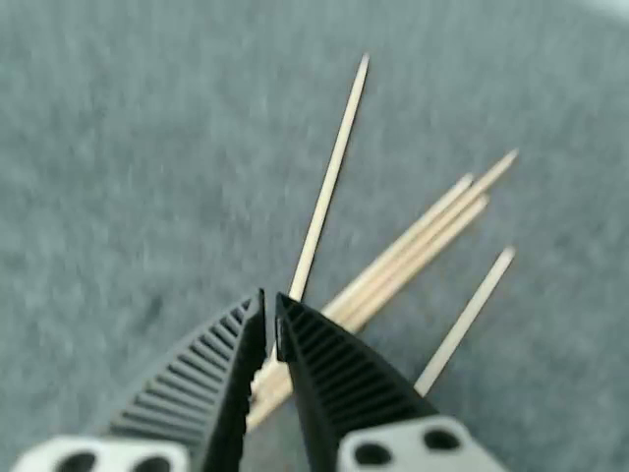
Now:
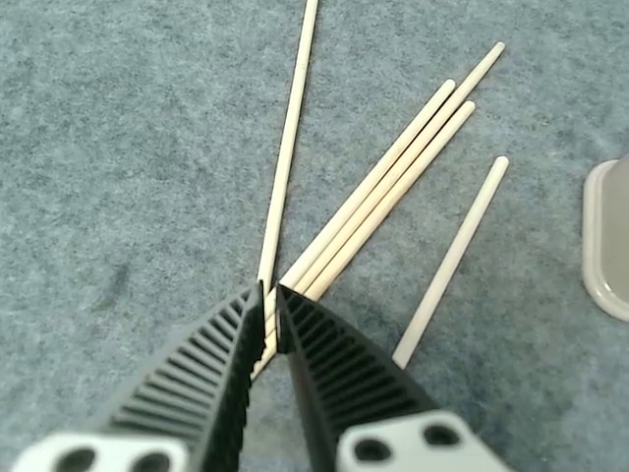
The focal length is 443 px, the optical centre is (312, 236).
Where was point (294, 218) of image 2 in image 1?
[319, 277]
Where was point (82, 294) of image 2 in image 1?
[117, 315]
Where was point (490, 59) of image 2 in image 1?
[503, 164]
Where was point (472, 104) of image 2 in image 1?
[484, 201]
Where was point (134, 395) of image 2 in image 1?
on the gripper
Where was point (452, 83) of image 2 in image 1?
[468, 180]
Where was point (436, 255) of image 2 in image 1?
[443, 328]
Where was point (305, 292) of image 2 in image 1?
hidden
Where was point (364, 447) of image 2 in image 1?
on the gripper
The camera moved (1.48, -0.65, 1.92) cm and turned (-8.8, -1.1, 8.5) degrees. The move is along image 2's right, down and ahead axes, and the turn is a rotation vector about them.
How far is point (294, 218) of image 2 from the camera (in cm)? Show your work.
Same point in image 1: (319, 277)
Lens distortion: small
Without the rotation = (319, 277) rotated by (8.8, 1.1, -8.5) degrees = (328, 207)
Parallax in x = 328 - 294 = 34 px
Pixels from centre = 328 - 312 = 16 px
Depth = (focal length · move right - pixels from centre · move ahead) / parallax = (443 · 1.48 - 16 · 1.92) / 34 = (655.64 - 30.72) / 34 = 624.92 / 34 = 18.4 cm
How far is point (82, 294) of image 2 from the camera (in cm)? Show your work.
Same point in image 1: (117, 315)
Lens distortion: small
Without the rotation = (117, 315) rotated by (8.8, 1.1, -8.5) degrees = (139, 272)
Parallax in x = 139 - 82 = 57 px
Pixels from centre = 139 - 312 = -173 px
Depth = (focal length · move right - pixels from centre · move ahead) / parallax = (443 · 1.48 - (-173) · 1.92) / 57 = (655.64 - (-332.16)) / 57 = 987.8 / 57 = 17.3 cm
